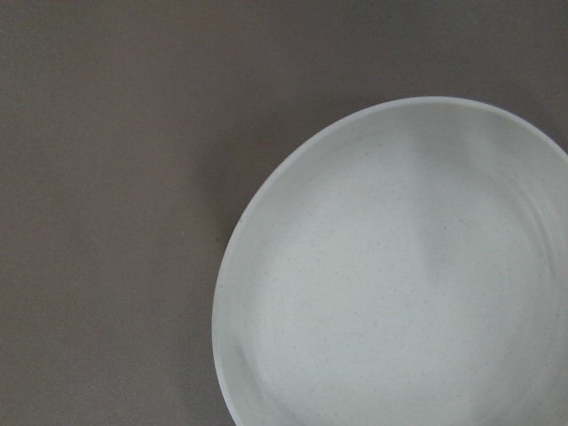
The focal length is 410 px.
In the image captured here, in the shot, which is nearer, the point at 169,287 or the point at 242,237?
the point at 242,237

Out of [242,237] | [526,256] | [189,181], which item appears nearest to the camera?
[242,237]

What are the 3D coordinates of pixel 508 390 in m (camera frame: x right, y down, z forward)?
(0.118, 0.092, 0.216)

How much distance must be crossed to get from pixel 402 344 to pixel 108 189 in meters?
0.164

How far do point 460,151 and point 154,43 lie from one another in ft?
0.506

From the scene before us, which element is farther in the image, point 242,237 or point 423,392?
point 423,392

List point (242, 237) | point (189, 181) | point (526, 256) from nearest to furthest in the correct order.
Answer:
1. point (242, 237)
2. point (189, 181)
3. point (526, 256)

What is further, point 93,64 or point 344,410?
point 344,410

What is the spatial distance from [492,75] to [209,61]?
0.477ft

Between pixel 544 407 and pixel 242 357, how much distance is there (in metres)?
0.158

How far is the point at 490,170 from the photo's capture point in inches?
8.23

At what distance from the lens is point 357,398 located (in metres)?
0.209

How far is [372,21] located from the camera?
20.3 cm

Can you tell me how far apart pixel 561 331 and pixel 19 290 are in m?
0.271

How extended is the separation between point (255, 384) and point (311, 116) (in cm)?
13.1

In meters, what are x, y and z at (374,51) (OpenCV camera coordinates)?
(0.044, -0.081, 0.205)

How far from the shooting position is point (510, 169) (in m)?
0.208

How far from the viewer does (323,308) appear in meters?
0.206

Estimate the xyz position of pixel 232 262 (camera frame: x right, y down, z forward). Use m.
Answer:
(-0.022, 0.020, 0.174)

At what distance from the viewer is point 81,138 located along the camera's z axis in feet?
0.612

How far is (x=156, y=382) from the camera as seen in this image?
202mm

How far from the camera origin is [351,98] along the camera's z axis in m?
0.205

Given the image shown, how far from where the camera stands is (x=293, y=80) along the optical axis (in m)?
0.199
